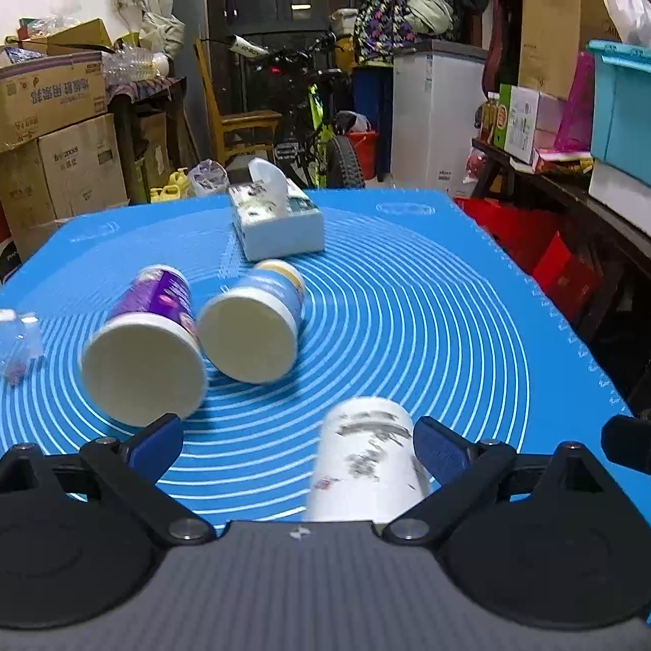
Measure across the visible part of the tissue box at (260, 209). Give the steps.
Actual size ≈ 8.9 cm
Endpoints: (232, 214), (311, 201)
Size in pixels = √((311 − 232)² + (214 − 201)²) = 80 px
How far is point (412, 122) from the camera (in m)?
1.410
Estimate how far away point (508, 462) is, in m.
0.080
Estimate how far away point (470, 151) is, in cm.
123.0
